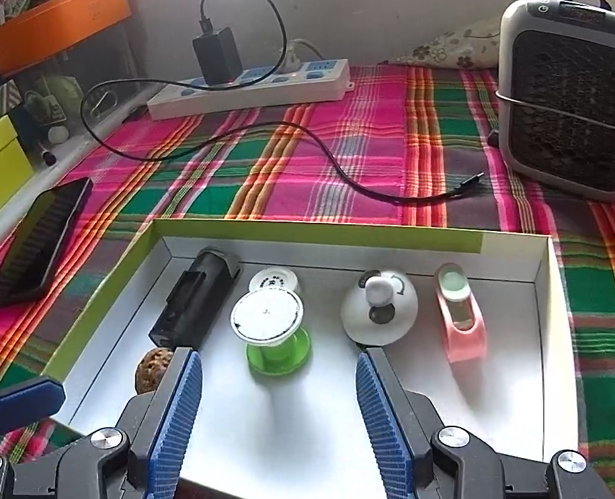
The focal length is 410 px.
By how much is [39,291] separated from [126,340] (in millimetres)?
110

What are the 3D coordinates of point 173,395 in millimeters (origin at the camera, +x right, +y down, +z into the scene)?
(-32, 35, 92)

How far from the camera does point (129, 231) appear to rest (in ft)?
1.035

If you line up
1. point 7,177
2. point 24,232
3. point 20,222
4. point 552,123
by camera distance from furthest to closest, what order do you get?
point 7,177
point 20,222
point 24,232
point 552,123

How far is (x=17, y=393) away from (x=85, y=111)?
540mm

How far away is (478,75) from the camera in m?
0.436

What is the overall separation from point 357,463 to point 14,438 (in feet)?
0.660

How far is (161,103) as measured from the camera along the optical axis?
0.480 metres

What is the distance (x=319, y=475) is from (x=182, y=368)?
9.3cm

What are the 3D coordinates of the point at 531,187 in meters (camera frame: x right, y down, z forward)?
(0.166, -0.046, 0.273)

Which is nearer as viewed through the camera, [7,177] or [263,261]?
[263,261]

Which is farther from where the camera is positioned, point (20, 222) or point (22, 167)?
point (22, 167)

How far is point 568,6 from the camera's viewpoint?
18.9 centimetres

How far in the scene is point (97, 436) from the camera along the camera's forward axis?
0.239 ft

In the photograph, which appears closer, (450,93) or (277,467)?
(277,467)

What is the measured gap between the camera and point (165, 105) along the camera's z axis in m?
0.481

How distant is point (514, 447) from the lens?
0.148 meters

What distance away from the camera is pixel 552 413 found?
0.146 metres

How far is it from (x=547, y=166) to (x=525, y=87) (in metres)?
0.057

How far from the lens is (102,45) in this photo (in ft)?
1.736

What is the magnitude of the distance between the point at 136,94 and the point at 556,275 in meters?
0.660

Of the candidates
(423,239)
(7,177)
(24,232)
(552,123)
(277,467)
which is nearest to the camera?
(277,467)

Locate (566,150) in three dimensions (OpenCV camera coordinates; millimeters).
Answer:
(177, -67, 236)
